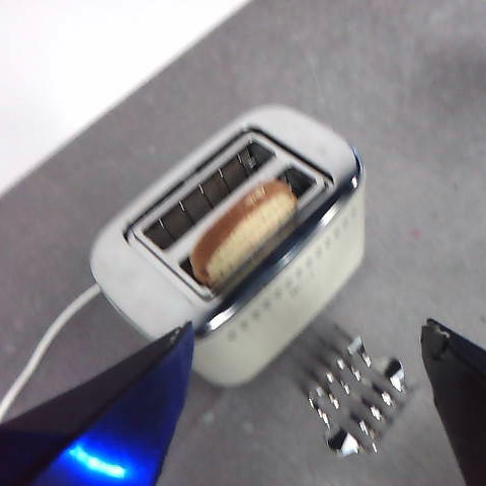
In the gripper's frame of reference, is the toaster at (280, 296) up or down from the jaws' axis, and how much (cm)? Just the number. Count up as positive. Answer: -11.7
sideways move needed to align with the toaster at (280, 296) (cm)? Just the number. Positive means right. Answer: -2.4
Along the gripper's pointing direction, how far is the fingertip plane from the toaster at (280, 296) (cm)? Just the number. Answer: 25.4
